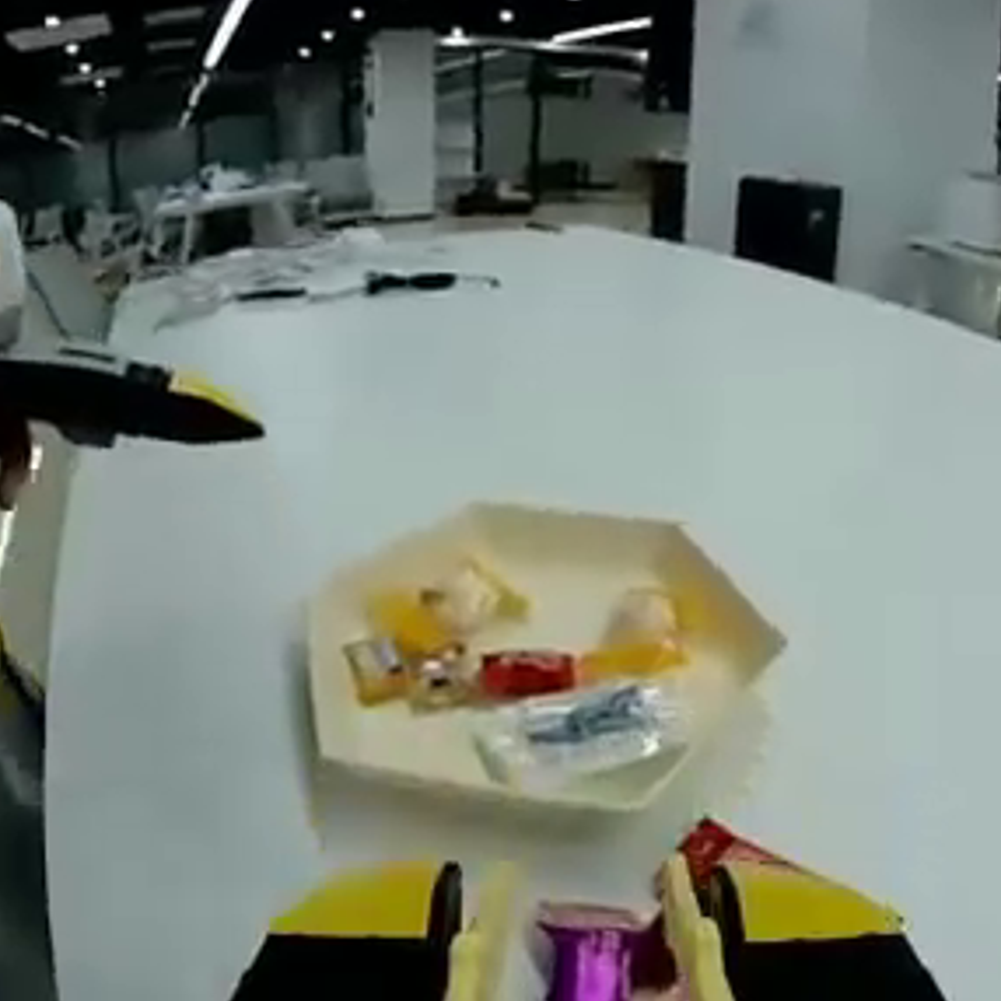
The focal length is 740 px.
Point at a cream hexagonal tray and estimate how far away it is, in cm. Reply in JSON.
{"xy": [572, 561], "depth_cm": 40.9}
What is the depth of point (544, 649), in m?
0.350
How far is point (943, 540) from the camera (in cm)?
46.3
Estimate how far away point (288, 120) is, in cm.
536.8
